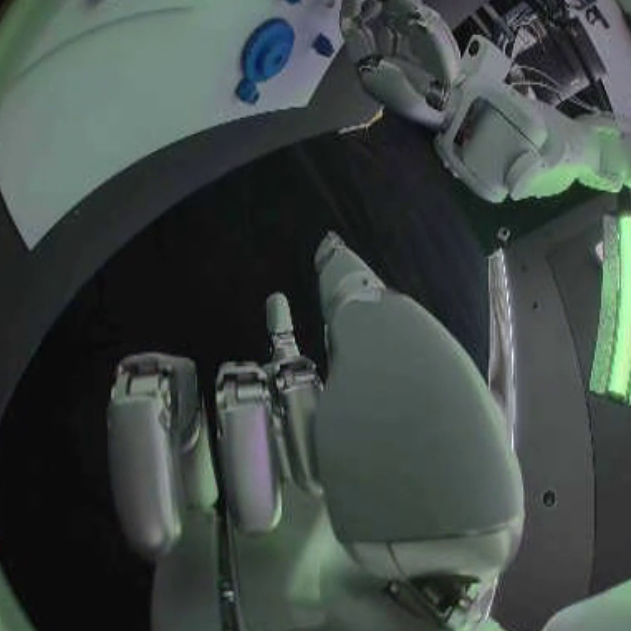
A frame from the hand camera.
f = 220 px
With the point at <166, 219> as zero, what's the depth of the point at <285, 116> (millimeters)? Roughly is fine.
57 mm.

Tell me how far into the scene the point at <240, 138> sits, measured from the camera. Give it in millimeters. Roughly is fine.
290 mm.

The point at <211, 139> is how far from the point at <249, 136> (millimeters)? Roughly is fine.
77 mm.

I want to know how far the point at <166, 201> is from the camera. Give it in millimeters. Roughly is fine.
251 mm.

